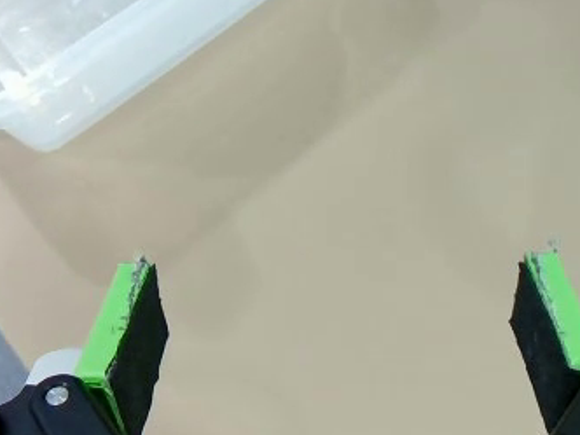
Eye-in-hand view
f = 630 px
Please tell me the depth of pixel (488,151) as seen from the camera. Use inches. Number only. 17.3
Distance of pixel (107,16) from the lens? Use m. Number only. 0.442
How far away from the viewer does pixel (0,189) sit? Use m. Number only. 0.413
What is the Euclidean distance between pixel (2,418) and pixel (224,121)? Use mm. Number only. 350
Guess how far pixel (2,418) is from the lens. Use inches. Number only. 3.9
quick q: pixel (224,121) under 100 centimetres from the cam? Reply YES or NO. YES
